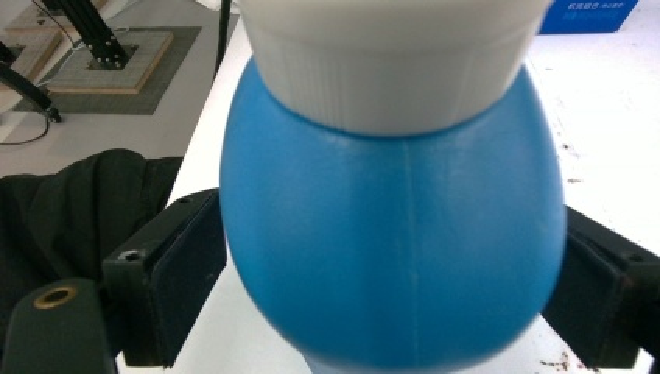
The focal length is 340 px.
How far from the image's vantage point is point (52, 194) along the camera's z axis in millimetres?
339

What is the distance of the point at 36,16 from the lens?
70.36 inches

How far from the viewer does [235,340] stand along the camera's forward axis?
0.613 ft

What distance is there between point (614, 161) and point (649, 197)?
0.104 feet

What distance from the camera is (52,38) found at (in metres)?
1.654

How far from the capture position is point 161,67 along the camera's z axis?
1.470 metres

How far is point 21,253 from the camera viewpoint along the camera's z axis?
315 millimetres

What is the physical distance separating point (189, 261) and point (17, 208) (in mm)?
380

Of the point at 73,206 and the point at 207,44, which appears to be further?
the point at 207,44

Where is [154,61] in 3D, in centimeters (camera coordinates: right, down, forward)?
(-76.1, -54.5, 146.7)

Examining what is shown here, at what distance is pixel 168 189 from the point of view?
1.178ft

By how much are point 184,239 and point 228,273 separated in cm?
14.5

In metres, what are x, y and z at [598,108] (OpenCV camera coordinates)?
(0.216, -0.063, 0.269)

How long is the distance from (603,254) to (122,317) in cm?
9.3

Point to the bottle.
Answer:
[394, 250]

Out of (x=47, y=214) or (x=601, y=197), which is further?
(x=47, y=214)

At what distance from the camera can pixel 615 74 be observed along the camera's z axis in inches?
11.47

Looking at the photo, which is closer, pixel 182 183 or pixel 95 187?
pixel 182 183
